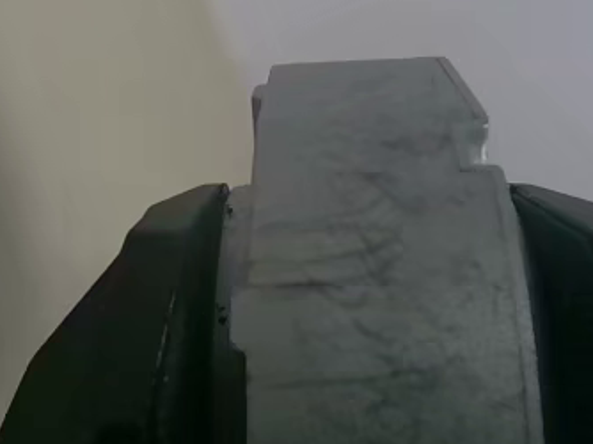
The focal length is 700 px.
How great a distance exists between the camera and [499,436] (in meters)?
0.065

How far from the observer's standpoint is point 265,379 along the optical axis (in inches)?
2.65

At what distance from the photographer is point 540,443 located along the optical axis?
0.218ft

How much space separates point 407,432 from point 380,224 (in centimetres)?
2.1

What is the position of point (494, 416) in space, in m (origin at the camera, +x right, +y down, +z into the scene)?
(0.018, 0.018, 0.066)

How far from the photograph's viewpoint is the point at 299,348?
0.067 meters

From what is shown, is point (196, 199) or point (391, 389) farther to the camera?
point (196, 199)

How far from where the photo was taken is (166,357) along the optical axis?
0.212ft

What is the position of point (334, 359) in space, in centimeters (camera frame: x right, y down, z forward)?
(0.4, 1.3, 6.7)

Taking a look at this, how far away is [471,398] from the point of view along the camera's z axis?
6.6cm

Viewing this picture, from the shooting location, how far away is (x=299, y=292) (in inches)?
2.76

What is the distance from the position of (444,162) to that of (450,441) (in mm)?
31

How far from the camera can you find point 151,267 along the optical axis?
0.072 meters

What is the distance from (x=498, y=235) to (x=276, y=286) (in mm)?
24

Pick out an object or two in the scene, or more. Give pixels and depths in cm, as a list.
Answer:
- housing (379, 304): 7.0 cm
